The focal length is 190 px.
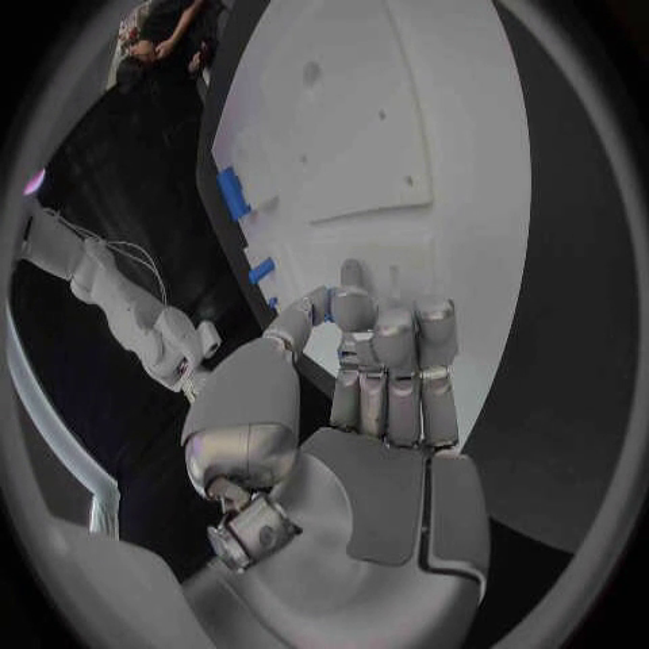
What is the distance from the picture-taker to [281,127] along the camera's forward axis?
11.9cm

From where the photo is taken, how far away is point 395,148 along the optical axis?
0.074m

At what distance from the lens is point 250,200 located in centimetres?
19.5

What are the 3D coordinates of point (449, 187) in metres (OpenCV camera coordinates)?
(0.062, -0.056, 0.071)

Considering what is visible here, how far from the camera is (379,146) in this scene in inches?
3.11

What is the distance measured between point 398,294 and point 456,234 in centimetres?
5.2

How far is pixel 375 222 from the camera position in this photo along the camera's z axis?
0.116 meters

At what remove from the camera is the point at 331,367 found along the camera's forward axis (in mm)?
329

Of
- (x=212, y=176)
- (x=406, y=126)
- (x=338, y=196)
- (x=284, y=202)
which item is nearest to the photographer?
(x=406, y=126)

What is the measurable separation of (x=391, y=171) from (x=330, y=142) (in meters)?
0.045

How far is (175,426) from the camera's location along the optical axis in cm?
102.5

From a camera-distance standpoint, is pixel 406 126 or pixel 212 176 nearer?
pixel 406 126

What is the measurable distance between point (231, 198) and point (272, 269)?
3.92 inches

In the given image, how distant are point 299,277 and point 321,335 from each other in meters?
0.087

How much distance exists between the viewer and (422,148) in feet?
0.215

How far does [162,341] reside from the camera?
0.228 m

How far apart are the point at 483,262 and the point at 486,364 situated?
0.062 m

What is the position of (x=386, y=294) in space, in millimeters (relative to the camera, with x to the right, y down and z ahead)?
(44, -18, 132)

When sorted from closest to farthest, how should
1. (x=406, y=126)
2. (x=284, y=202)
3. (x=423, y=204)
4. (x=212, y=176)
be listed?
1. (x=406, y=126)
2. (x=423, y=204)
3. (x=284, y=202)
4. (x=212, y=176)

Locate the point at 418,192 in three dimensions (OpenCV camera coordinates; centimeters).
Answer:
(4.7, -5.4, 7.9)

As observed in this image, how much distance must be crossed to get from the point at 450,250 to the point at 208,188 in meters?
0.552

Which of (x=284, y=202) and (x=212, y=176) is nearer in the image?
(x=284, y=202)

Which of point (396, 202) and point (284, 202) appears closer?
point (396, 202)
